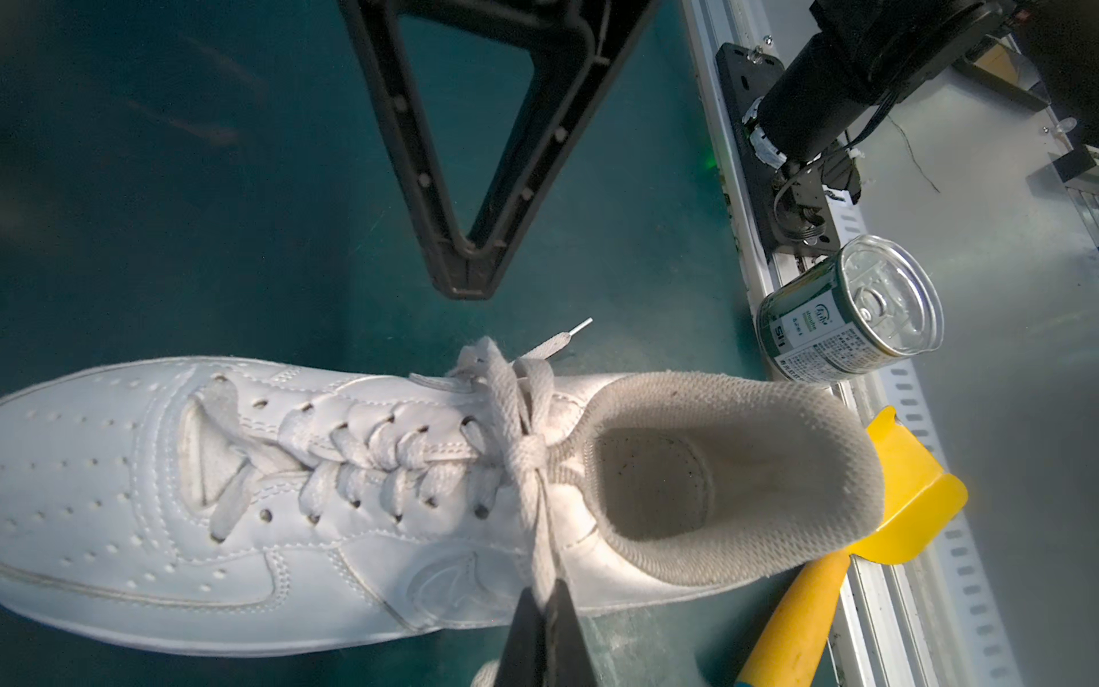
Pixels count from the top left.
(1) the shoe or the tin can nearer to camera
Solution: Going with the shoe.
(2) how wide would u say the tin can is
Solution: Maybe 6.5 cm.
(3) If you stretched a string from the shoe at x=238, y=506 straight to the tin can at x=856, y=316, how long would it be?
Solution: Somewhere around 28.2 cm.
